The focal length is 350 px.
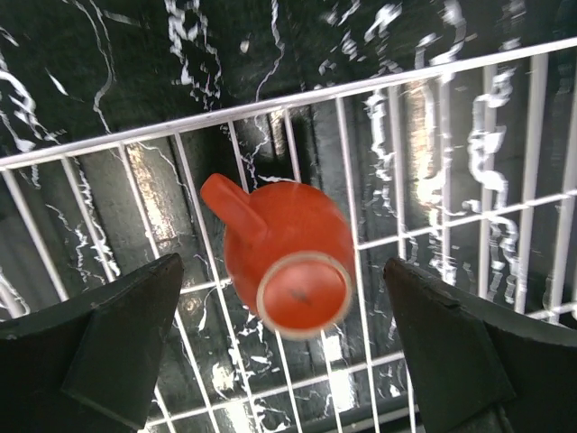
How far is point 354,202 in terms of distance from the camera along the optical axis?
9.25 inches

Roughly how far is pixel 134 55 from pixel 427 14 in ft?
0.551

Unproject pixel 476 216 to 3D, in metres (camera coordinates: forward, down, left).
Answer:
(0.253, -0.003, -0.135)

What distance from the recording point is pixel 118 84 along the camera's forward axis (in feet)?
0.626

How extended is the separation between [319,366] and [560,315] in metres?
0.212

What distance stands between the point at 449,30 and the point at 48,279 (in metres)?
0.291

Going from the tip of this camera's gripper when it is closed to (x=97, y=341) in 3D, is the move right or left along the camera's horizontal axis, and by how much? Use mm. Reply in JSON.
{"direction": "left", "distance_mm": 44}

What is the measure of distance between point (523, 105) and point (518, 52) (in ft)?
0.241

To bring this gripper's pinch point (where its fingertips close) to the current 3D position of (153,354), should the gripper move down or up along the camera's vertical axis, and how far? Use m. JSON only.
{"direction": "down", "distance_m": 0.026}

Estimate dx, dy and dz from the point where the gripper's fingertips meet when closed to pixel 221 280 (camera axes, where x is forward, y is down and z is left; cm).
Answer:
(9.0, 2.2, 4.5)

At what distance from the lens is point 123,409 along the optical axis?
0.318ft

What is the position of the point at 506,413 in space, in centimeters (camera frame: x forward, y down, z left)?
(7.1, 3.9, -4.4)

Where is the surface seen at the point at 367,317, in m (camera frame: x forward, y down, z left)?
(0.268, 0.074, -0.059)

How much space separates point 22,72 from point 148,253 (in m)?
0.119

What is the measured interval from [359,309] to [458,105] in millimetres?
157

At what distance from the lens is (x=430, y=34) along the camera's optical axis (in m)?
0.207

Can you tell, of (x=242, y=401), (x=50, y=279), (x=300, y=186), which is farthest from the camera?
(x=242, y=401)

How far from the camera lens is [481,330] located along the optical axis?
79 millimetres

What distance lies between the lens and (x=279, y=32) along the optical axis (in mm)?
195

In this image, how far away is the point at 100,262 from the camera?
22.2 centimetres

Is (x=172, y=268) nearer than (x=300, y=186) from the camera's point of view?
Yes

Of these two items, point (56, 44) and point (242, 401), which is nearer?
point (56, 44)

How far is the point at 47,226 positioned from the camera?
21.0cm

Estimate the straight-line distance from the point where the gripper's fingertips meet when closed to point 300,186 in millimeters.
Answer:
40

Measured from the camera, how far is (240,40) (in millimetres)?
193

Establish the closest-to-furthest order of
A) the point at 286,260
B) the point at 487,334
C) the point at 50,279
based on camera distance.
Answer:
the point at 487,334
the point at 286,260
the point at 50,279

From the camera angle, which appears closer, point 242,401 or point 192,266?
point 192,266
